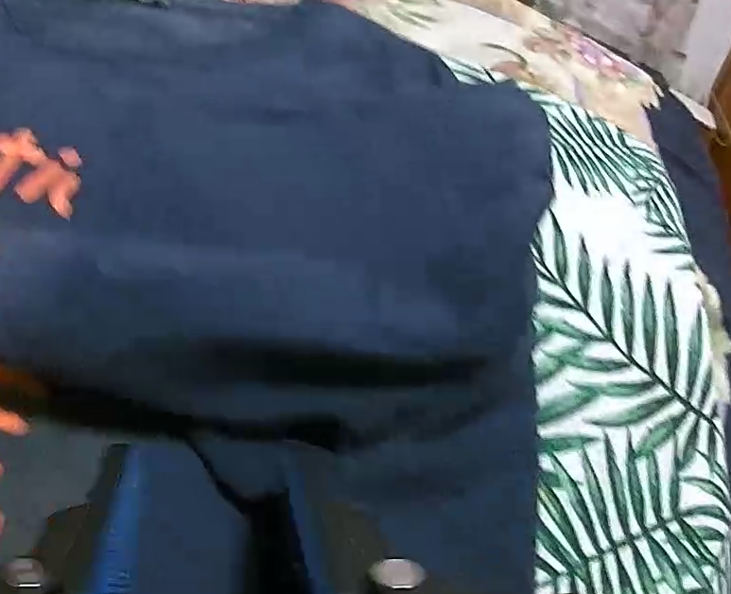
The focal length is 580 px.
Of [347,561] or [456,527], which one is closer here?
[347,561]

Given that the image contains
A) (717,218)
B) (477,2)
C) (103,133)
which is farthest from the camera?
(477,2)

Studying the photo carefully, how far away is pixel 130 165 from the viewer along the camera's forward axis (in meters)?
0.180

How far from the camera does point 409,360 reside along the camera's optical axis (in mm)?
150

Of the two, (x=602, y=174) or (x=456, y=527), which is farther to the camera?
(x=602, y=174)

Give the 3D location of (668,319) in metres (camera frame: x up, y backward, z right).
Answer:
(-0.007, -0.224, 0.125)

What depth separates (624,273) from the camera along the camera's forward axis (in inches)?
9.17

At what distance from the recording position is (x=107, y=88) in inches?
8.00

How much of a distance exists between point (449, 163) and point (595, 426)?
0.319 ft

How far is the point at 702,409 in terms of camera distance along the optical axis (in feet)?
0.659

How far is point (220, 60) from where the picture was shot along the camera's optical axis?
0.231m

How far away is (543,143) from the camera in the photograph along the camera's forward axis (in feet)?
0.676

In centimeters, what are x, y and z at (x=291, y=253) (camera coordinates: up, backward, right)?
(1.2, -16.3, -2.0)

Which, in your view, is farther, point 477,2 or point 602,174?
point 477,2

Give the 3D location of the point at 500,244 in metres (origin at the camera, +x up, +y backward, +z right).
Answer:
(0.016, -0.178, 0.041)

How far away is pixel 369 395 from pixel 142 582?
0.228 ft

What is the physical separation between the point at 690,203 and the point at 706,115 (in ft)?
3.805

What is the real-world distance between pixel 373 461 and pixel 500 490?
3.6 cm

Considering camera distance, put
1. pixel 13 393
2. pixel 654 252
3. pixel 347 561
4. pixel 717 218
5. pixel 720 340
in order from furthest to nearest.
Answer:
pixel 717 218
pixel 720 340
pixel 654 252
pixel 13 393
pixel 347 561

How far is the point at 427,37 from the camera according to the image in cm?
93.4

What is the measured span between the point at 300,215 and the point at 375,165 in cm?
3.6

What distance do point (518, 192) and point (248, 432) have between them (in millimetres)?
114

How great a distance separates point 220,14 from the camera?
261 mm
